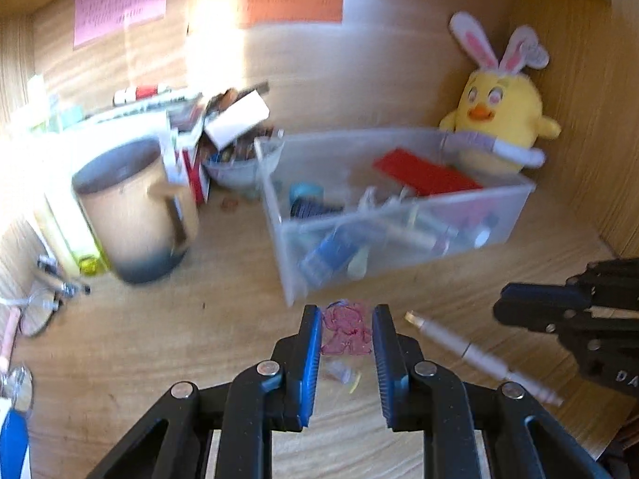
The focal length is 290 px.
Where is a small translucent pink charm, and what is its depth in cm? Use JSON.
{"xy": [344, 316], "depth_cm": 12.5}
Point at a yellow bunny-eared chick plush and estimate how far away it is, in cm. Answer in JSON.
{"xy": [500, 105], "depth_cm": 33.5}
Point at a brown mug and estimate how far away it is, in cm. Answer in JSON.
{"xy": [141, 219], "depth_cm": 18.3}
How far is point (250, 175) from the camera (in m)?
0.310
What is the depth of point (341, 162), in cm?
33.1
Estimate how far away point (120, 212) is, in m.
0.167
